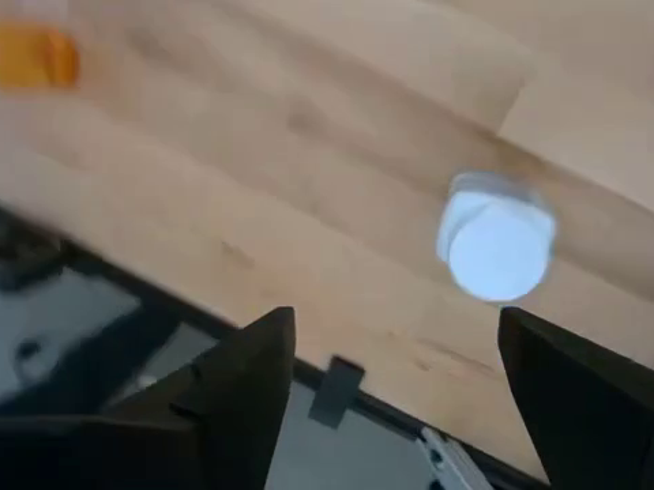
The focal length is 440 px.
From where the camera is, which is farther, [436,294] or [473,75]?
[436,294]

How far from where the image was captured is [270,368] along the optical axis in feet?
0.281

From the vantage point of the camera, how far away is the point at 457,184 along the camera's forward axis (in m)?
0.229

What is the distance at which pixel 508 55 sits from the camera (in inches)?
8.53

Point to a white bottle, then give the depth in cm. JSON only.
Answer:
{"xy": [496, 238], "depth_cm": 16.4}

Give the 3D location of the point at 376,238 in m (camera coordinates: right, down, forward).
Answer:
(0.031, -0.004, 0.268)

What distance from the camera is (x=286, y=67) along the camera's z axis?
0.831ft

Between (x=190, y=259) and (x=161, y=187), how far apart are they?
0.052 metres

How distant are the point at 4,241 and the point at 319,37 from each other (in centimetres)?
26.0

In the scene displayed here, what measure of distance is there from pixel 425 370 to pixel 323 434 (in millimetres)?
95

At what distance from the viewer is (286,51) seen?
0.251 metres

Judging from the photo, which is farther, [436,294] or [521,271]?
[436,294]

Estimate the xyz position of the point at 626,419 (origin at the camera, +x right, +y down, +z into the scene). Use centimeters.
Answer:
(4.3, 2.5, 6.0)

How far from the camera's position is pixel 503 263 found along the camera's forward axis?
0.164 m

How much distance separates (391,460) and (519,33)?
0.936ft

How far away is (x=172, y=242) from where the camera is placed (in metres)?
0.316

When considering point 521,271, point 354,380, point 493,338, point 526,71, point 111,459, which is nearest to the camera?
point 111,459

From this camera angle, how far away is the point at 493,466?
0.291 metres
